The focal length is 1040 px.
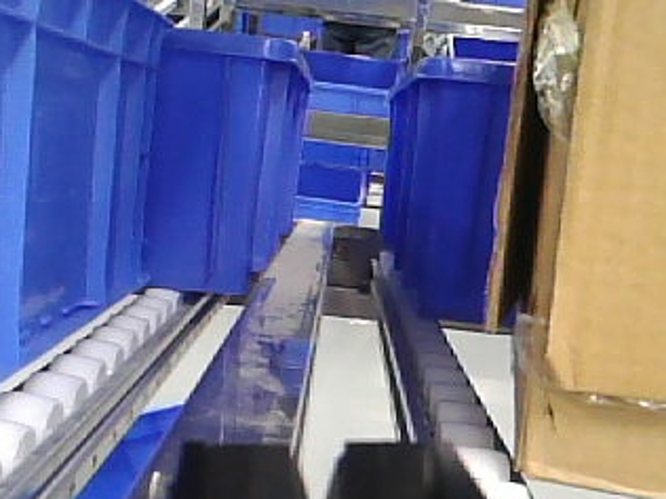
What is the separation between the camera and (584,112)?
34.8 centimetres

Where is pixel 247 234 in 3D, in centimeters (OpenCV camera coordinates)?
(-5.5, -0.9, 68.2)

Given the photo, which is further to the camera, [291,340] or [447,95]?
[447,95]

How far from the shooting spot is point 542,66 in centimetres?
35.2

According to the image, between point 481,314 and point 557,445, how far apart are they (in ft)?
1.08

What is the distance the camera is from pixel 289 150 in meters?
0.81

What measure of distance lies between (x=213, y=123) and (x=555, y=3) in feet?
1.11

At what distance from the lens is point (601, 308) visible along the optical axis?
1.154 ft

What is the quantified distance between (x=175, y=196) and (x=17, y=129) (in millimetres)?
301

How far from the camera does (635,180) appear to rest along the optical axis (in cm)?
34.8

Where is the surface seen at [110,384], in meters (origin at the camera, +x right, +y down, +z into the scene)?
(-0.101, 0.062, 0.478)

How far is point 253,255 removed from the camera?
27.39 inches

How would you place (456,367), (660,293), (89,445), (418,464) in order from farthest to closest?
(456,367) → (89,445) → (660,293) → (418,464)

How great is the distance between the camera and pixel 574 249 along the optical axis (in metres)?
0.35

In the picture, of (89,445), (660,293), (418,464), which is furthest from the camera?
(89,445)

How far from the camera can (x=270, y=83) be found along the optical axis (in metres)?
0.67

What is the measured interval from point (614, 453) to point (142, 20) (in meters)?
0.33

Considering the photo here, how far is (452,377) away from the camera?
1.779ft

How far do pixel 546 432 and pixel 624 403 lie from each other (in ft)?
0.10

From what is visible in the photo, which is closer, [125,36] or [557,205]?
[557,205]

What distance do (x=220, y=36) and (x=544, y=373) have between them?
37.6 centimetres

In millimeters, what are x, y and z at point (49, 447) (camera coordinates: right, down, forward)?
(-101, 71, 375)

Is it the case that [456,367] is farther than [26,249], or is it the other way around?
[456,367]
